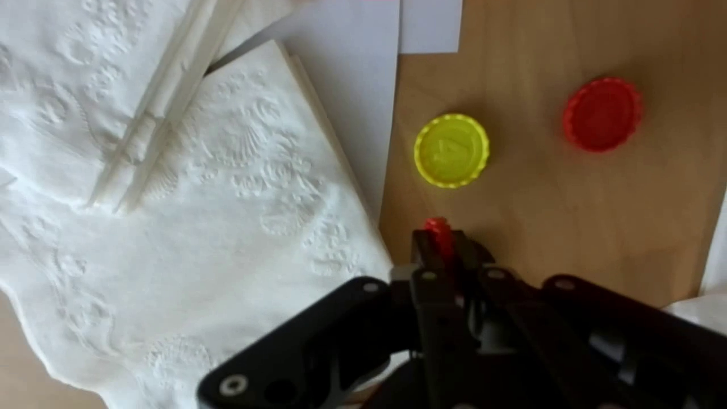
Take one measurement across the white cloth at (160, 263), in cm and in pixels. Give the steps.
Real size ~ 15.1 cm
Edges: (27, 337), (341, 164)
Apparent size = sqrt((341 - 27)**2 + (337 - 164)**2) = 359 px
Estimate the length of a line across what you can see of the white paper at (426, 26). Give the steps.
Real size ~ 2.3 cm
Edges: (401, 26), (460, 26)
Apparent size = 460 - 401 = 59 px
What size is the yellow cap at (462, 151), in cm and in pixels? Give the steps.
Real size ~ 3.1 cm
Edges: (414, 151), (489, 151)
Apparent size = 489 - 414 = 75 px
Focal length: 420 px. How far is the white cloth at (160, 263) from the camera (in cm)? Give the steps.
Distance from the camera = focal length * real size / apparent size = 420 * 15.1 / 359 = 17.7 cm
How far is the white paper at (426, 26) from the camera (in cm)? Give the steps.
Distance from the camera = focal length * real size / apparent size = 420 * 2.3 / 59 = 16.4 cm
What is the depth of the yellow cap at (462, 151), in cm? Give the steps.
Distance from the camera = focal length * real size / apparent size = 420 * 3.1 / 75 = 17.4 cm
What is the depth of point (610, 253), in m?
0.20
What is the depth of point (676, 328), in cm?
10.1
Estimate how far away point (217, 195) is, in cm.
16.9
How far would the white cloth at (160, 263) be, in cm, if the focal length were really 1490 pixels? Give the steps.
Distance from the camera = focal length * real size / apparent size = 1490 * 15.1 / 359 = 62.7 cm
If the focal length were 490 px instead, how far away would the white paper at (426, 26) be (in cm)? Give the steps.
Distance from the camera = focal length * real size / apparent size = 490 * 2.3 / 59 = 19.1 cm
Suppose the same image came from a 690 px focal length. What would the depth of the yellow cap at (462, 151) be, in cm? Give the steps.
Distance from the camera = focal length * real size / apparent size = 690 * 3.1 / 75 = 28.5 cm
